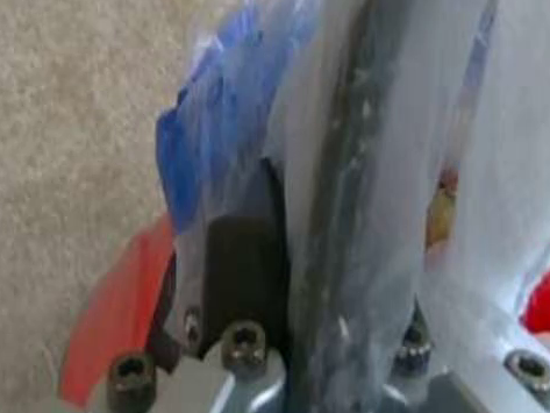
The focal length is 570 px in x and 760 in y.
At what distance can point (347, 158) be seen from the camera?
88 mm

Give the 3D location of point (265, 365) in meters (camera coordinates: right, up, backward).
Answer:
(-0.002, -0.020, -0.094)

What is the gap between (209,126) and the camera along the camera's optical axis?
13.5 centimetres

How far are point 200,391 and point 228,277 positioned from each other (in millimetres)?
24

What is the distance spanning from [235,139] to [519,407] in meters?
0.074

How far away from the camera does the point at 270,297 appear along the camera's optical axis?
103mm

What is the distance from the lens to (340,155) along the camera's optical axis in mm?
88

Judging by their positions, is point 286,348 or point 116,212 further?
point 116,212

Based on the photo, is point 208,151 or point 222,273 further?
point 208,151

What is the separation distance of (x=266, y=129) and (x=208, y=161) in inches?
0.65

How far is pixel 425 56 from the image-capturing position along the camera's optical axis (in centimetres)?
9.2

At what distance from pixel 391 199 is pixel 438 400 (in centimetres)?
2.4

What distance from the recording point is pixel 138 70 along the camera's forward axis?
46.5 centimetres

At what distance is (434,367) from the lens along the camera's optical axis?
9.8 centimetres

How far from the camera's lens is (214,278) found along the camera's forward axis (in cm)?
10.5

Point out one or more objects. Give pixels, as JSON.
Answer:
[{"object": "red wall", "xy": [112, 327]}]

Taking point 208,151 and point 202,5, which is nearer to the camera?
point 208,151

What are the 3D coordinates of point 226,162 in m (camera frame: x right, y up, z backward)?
(-0.011, 0.008, -0.131)
